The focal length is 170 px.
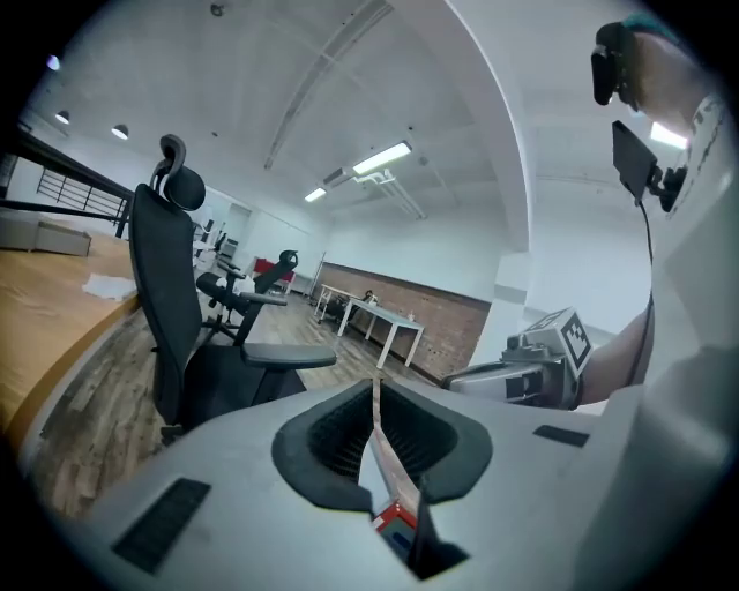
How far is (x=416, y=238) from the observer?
3329 millimetres

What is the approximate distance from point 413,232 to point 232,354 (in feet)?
11.386

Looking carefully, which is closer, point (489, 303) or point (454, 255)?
point (489, 303)

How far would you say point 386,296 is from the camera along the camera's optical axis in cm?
358.9

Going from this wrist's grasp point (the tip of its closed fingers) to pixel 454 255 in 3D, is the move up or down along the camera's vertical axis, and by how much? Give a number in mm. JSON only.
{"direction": "up", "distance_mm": 687}

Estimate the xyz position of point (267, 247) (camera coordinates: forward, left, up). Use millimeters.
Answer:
(4776, 3232, 1416)

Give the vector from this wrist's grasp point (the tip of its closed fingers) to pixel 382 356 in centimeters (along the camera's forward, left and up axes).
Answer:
(226.8, -12.1, -82.0)

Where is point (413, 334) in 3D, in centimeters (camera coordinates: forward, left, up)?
(292.3, -69.1, -69.0)

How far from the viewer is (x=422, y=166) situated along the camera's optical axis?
8.113ft

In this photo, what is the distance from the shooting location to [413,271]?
3190 mm

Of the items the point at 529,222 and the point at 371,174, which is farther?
the point at 371,174

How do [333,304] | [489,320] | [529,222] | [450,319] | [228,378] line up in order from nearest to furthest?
[228,378] → [529,222] → [489,320] → [450,319] → [333,304]

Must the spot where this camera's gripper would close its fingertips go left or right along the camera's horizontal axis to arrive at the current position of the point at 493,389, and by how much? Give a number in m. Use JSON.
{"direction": "right", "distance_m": 0.101}

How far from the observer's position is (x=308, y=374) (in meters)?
1.557

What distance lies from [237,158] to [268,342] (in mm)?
5464

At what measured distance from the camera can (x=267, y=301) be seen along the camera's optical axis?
82.0 centimetres

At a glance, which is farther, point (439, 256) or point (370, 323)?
point (370, 323)

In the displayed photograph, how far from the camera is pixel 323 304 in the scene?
408.5 cm

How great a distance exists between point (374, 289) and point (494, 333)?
2511 millimetres

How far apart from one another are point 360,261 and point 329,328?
185.5 centimetres

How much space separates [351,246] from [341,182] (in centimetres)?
187.9

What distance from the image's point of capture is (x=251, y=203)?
4216mm

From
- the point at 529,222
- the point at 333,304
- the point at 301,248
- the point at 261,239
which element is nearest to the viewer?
the point at 529,222

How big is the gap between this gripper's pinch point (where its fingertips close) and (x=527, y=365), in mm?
162

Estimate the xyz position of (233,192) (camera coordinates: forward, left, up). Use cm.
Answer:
(383.0, 401.4, 293.3)

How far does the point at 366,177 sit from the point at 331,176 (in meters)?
0.872

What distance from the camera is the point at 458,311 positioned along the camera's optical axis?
2529 mm
